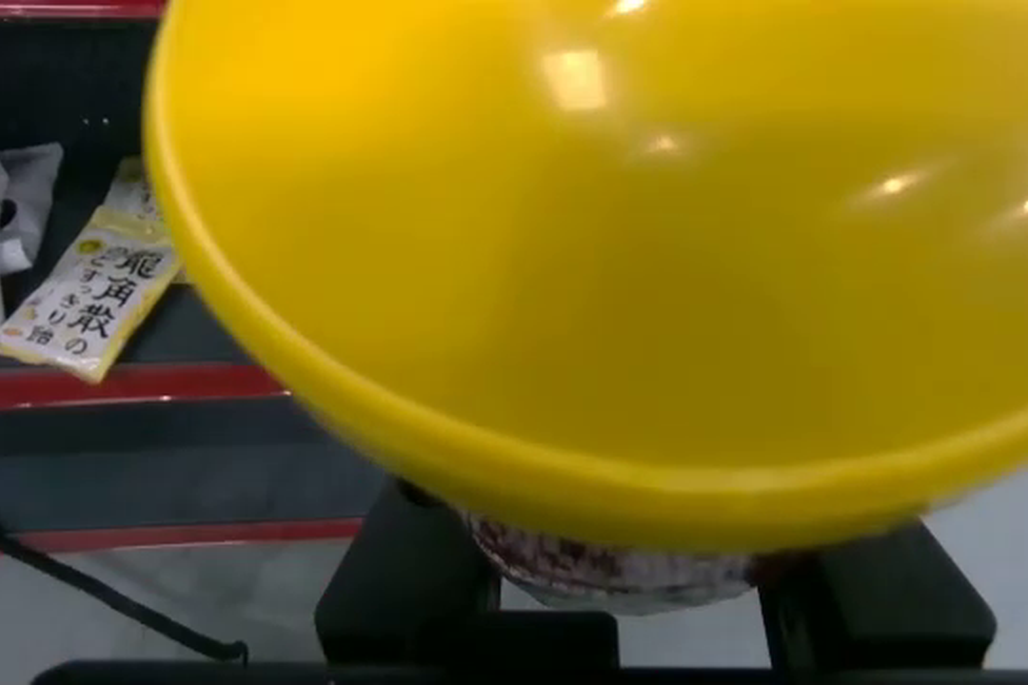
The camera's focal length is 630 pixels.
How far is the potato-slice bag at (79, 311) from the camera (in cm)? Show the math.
Real size ≈ 18.0 cm
Opposite edges: (44, 362), (144, 220)
Size in pixels = √((144 − 44)² + (362 − 220)²) = 174 px
Depth = focal length × real size ÷ size in pixels = 630 × 18.0 ÷ 174 = 65.2 cm
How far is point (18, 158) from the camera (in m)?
0.717
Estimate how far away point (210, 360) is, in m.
0.638
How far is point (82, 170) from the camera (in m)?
0.751
